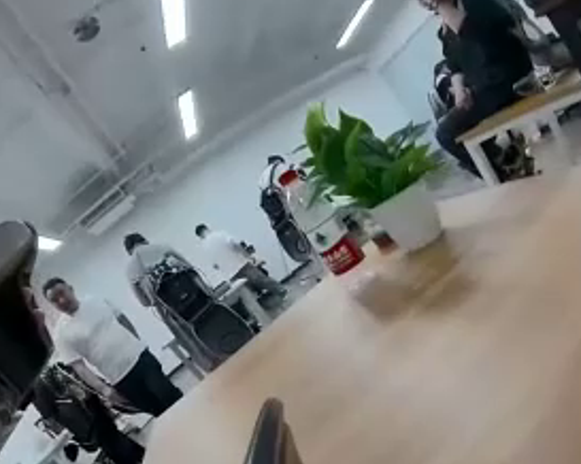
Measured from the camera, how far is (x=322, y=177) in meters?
0.566

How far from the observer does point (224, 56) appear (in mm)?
5547

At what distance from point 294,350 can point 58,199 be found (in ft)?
19.079

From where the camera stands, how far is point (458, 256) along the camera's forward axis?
44.3 centimetres

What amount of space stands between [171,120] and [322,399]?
6411 millimetres

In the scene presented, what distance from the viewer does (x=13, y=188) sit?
3.753 metres

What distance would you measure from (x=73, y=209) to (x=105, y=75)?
8.049 ft

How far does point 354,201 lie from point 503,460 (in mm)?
469

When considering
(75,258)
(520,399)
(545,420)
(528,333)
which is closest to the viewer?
(545,420)

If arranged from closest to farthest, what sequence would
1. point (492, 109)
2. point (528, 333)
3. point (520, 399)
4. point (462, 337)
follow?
point (520, 399) → point (528, 333) → point (462, 337) → point (492, 109)

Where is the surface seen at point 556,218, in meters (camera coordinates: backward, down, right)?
(-0.355, -0.039, 0.330)

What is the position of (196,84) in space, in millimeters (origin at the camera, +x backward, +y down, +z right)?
(-5703, -2664, -1589)

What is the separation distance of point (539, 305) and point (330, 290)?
486mm

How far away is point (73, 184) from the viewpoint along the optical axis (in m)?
4.888

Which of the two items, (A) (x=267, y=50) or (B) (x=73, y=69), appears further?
(A) (x=267, y=50)

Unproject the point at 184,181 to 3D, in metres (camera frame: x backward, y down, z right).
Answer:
(-6.109, -0.995, -1.972)

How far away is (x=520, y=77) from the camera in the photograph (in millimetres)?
1514

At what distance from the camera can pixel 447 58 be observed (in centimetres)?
189.7

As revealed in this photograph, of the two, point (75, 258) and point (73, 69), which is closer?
point (73, 69)

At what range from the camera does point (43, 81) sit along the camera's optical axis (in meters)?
2.813

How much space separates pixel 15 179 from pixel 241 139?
3.950 meters

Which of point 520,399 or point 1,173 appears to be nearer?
point 520,399

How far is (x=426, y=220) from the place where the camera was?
0.553m
